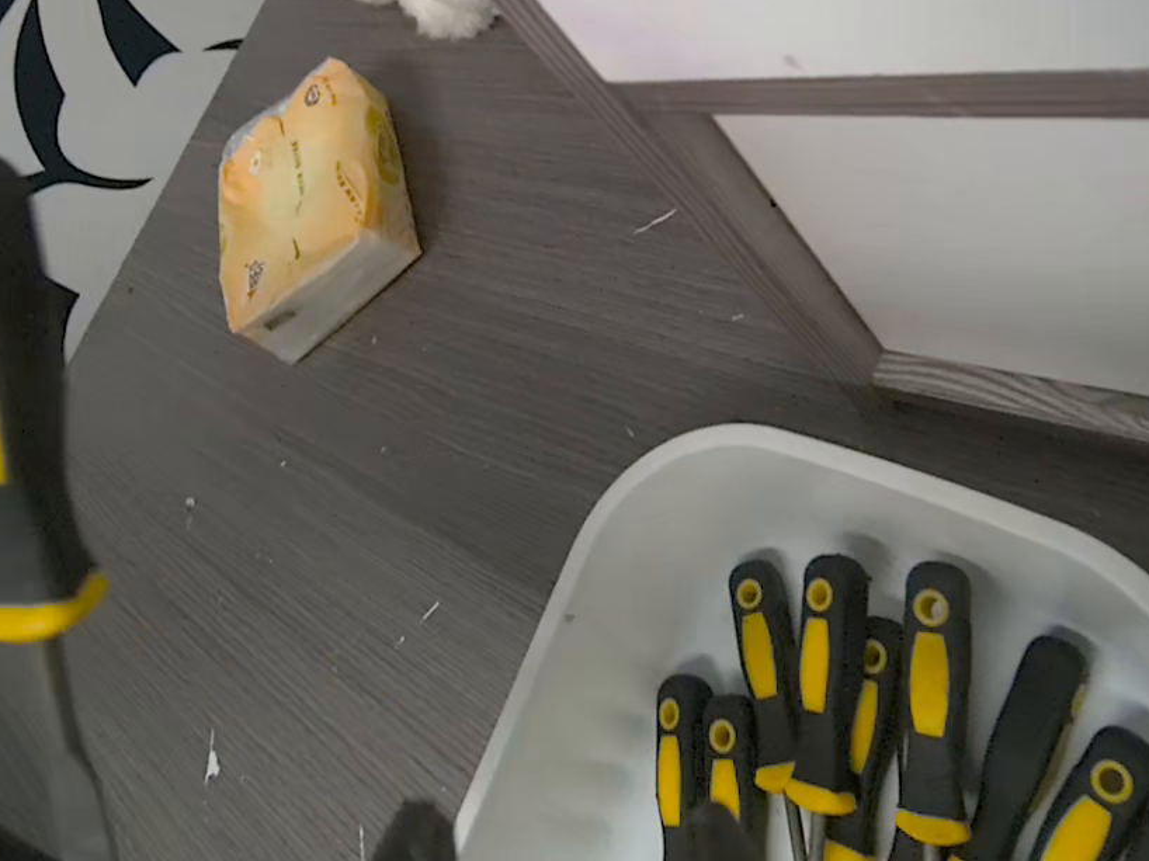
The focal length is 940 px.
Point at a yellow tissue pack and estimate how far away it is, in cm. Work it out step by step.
Location: (315, 208)
Opposite edges: (222, 283), (394, 139)
Apparent size = sqrt((394 - 222)**2 + (283 - 139)**2) = 224 px
Actual size ~ 11.4 cm
Depth = focal length * actual size / apparent size = 940 * 11.4 / 224 = 47.8 cm
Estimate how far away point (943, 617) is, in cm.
23.4
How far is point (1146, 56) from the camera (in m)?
0.12
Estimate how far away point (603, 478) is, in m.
0.36
